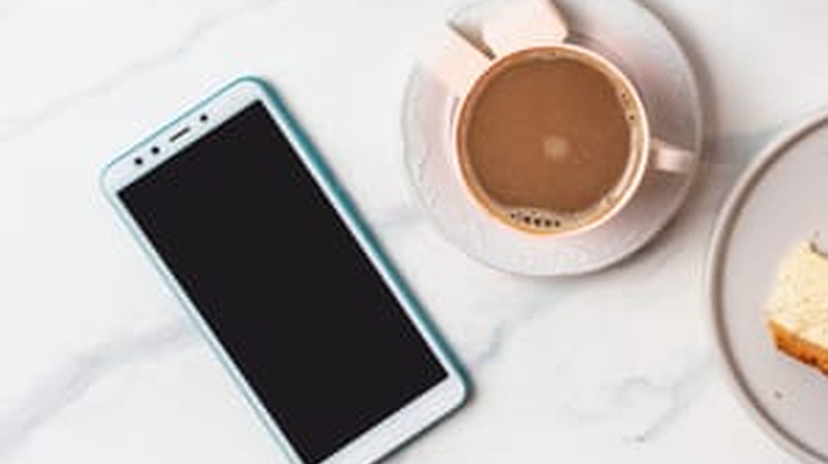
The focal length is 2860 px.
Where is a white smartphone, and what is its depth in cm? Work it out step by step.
Location: (284, 282)
Edges: (176, 120), (398, 445)
Span in the image = √((398 − 176)² + (445 − 120)²) = 394 px
Real span ≈ 15.6 cm
Distance from the camera = focal length × real span ÷ span in the image = 2860 × 15.6 ÷ 394 = 113.2 cm
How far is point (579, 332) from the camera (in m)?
1.13
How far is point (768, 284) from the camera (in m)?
1.11
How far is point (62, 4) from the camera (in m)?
1.14
